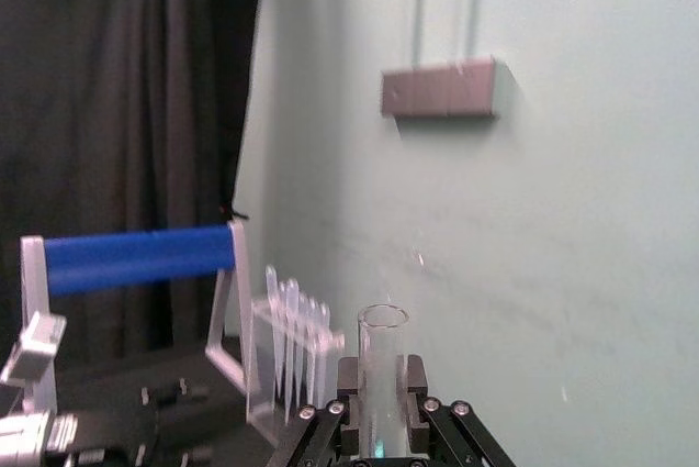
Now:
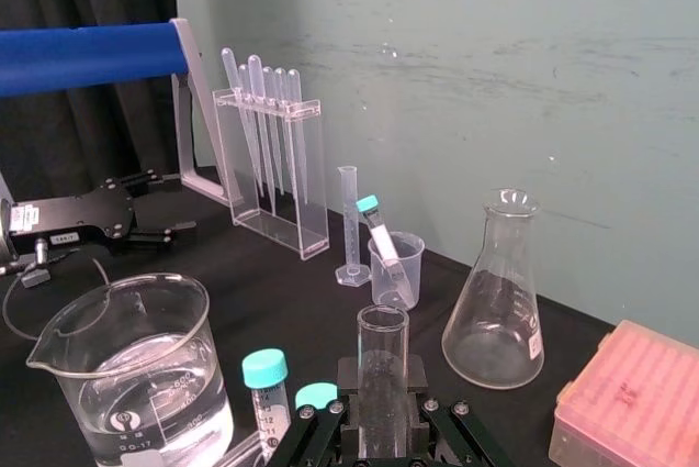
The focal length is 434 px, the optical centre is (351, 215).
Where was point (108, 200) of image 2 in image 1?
[139, 416]
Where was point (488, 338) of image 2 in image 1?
out of view
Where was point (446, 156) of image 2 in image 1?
[462, 365]
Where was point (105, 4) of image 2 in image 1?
[178, 186]
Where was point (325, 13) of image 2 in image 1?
[363, 209]
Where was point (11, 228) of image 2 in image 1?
[48, 445]
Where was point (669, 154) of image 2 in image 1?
[684, 426]
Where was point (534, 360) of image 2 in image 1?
out of view
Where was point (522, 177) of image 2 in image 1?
[536, 407]
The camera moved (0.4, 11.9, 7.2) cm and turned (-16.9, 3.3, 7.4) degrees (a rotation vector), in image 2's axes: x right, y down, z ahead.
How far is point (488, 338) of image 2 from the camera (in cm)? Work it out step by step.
Match in image 1: out of view, so can't triangulate
Depth by eye ~ 33.9 cm
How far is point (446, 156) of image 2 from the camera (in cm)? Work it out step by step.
Match in image 1: (462, 365)
Lens distortion: small
Without the rotation = (462, 365) rotated by (16.9, -3.3, -7.4) degrees = (440, 218)
Disparity in y = 218 - 156 = 62 px
Pixels from centre = 218 - 215 = 3 px
Depth = (focal length * move down - pixels from centre * move ahead) / disparity = (434 * 11.9 - 3 * 7.2) / 62 = (5164.6 - 21.6) / 62 = 5143 / 62 = 83.0 cm
